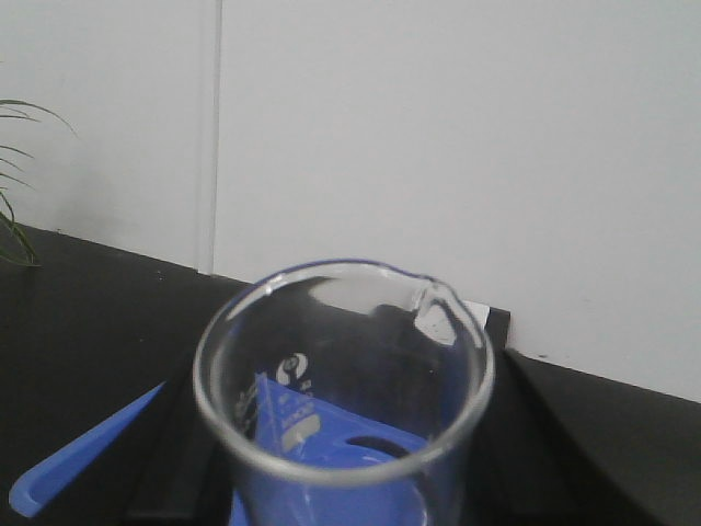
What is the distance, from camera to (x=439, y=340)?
0.362 ft

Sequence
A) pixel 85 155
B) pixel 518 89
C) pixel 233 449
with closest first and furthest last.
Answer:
pixel 233 449, pixel 518 89, pixel 85 155

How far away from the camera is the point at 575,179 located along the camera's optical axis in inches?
31.07

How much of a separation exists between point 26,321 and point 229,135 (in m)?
0.450

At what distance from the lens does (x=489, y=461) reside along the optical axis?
0.272 feet

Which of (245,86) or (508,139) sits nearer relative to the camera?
(508,139)

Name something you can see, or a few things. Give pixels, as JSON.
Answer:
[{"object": "small clear glass beaker", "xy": [345, 374]}]

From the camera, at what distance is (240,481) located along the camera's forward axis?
0.086 metres

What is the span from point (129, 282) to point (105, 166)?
29.2 centimetres

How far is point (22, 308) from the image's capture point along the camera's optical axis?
846 mm

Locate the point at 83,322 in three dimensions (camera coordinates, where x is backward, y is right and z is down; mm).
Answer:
(-818, -399, 116)

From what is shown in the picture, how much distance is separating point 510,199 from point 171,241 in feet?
2.205

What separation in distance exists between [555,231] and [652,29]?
29.5 centimetres

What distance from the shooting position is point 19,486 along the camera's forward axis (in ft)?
1.467

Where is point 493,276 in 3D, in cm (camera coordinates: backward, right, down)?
(-86.5, 22.9, 5.0)

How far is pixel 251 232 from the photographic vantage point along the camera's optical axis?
1.027 meters

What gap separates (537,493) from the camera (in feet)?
0.247

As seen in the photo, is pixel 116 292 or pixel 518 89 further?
pixel 116 292
